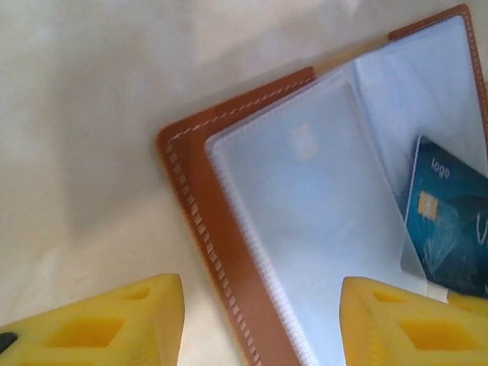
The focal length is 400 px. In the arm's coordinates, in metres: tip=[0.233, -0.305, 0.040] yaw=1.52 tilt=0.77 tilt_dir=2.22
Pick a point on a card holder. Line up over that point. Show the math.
Card holder: at (296, 198)
Going straight down, the gripper lands at: (215, 273)
Error right in the picture ≈ 0.026 m
Error up in the picture ≈ 0.019 m
Picture right, in the arm's axes = (cos(yaw), sin(yaw)) = (cos(1.52), sin(1.52)) = (0.051, 0.999)
Picture up, in the arm's axes = (-sin(yaw), cos(yaw)) = (-0.999, 0.051)
Move = error right * picture right + error up * picture up = 0.026 * (0.051, 0.999) + 0.019 * (-0.999, 0.051) = (-0.018, 0.027) m
Target = tip + move = (0.233, -0.305) + (-0.018, 0.027) = (0.215, -0.278) m
Length of the move = sqrt((-0.018)^2 + 0.027^2) = 0.032 m
Lined up before the move (within 0.02 m)? 0.032 >= 0.02, so no
